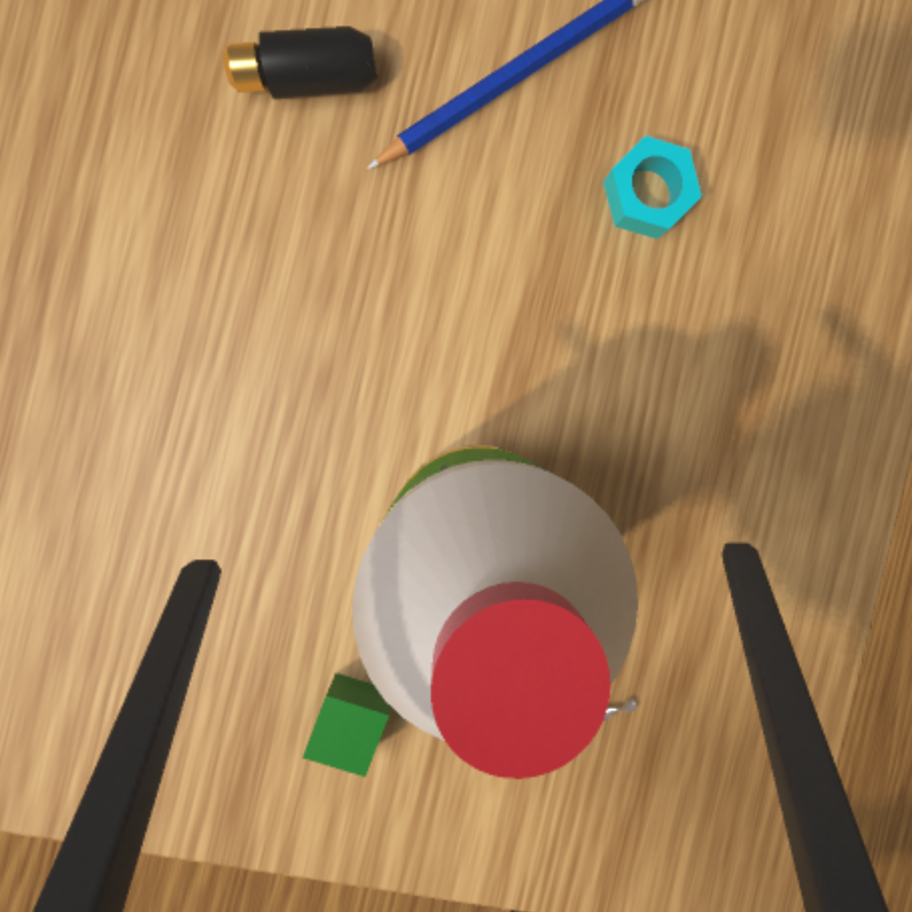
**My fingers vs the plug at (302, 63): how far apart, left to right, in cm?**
left by 6.5 centimeters

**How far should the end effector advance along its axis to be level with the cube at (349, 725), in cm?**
approx. 3.4 centimeters

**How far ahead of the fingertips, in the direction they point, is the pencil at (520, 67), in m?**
approx. 0.225 meters

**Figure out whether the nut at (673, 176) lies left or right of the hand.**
right

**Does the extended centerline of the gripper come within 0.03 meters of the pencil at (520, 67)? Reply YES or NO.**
YES

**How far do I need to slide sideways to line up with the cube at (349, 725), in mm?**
left by 56 millimeters

